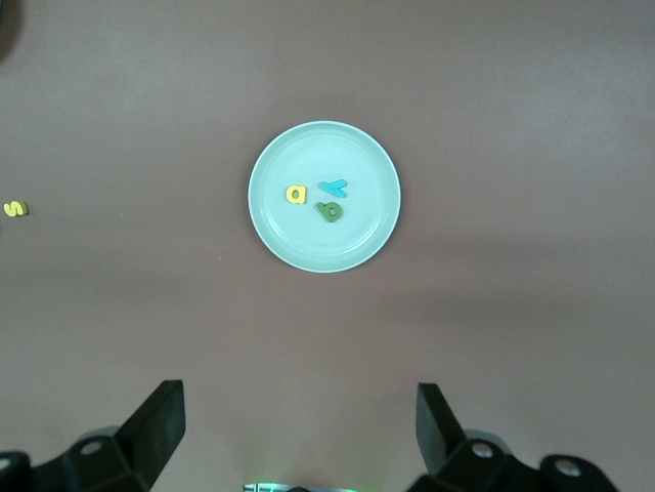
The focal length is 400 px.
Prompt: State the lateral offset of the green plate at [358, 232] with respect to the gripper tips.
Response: right 54 mm

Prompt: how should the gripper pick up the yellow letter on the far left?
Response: pinch it gently by its sides, since it's small and lying flat on the surface.

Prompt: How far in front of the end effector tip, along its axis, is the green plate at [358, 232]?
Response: approximately 388 mm

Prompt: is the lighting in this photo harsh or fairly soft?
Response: it's fairly soft, with only faint, blurry shadows on the surface.

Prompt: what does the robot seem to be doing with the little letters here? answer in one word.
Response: sorting

